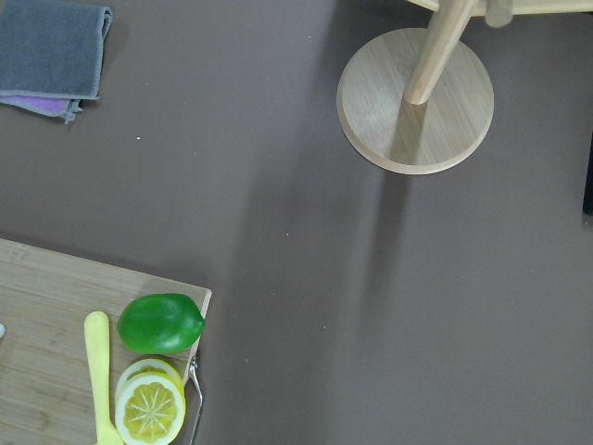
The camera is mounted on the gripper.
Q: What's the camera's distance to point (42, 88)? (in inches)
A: 17.3in
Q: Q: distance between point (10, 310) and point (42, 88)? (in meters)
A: 0.223m
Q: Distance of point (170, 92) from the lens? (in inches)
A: 17.4in
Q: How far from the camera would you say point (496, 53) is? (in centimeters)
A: 42.9cm
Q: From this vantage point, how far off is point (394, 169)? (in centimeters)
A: 40.7cm
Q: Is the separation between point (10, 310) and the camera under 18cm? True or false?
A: false
